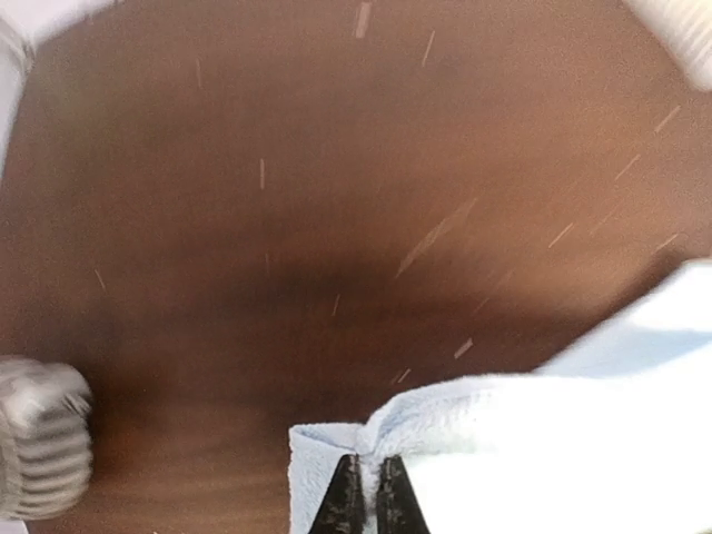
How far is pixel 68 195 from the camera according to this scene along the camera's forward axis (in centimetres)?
22.8

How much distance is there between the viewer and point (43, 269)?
8.58 inches

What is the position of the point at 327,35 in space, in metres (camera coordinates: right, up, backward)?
(-0.029, 0.184, -0.243)

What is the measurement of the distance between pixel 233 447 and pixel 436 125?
0.23 metres

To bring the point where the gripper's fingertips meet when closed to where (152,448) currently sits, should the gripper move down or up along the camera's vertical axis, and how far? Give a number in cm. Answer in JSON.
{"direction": "down", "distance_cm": 5.4}

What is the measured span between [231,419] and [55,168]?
0.850 feet

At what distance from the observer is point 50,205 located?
22.8 centimetres

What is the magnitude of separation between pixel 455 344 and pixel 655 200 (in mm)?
186

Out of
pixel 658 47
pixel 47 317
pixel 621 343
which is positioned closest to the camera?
pixel 621 343

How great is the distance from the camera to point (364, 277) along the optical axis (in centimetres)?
20.8

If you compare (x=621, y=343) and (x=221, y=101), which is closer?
(x=621, y=343)

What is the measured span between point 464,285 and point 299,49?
20.6cm

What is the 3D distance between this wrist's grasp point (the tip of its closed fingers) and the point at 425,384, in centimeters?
10.9

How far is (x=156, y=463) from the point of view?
192mm

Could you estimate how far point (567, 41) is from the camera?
0.24 metres

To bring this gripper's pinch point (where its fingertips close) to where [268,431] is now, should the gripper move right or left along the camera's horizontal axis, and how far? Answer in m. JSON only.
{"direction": "left", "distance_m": 0.056}

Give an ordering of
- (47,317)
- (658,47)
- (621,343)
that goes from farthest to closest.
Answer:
(658,47) → (47,317) → (621,343)

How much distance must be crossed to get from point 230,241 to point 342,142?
9.2cm

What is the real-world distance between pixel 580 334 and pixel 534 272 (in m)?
0.05

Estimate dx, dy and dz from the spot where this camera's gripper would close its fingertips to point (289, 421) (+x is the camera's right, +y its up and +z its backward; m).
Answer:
(-0.043, -0.026, -0.102)

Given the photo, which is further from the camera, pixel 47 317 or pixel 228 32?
pixel 228 32

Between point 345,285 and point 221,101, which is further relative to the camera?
point 221,101

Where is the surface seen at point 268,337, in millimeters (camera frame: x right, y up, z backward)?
(-54, -33, -204)

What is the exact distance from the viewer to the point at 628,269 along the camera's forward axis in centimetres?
20.4

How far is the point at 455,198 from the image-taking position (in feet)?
0.71

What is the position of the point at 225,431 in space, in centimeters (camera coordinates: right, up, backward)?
(-8.1, -8.9, -19.5)

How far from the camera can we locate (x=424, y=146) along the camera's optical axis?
22.2cm
